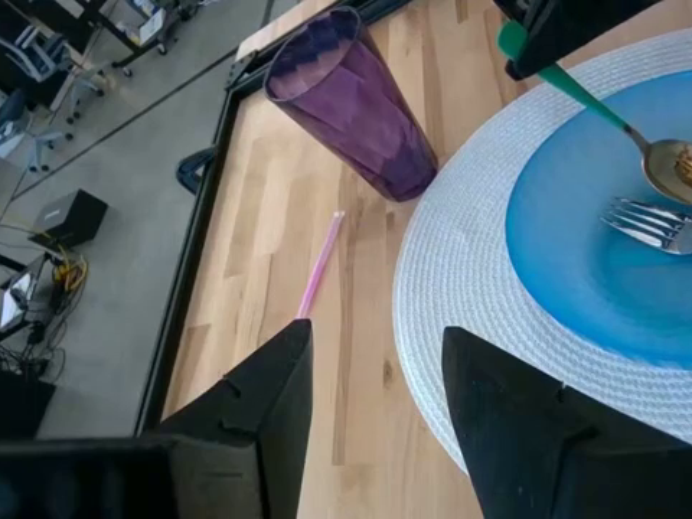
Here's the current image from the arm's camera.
From the wrist camera view, how far is the green-handled spoon at pixel [686, 173] from the fingertips in inches? A rough figure will do.

10

Would the gripper have to move left or right to meet the fork at pixel [658, 227]?

right

Compute the distance along the gripper's forward axis from the finger tips to the fork at pixel [658, 227]. Give it in inches. A rough figure will do.

7

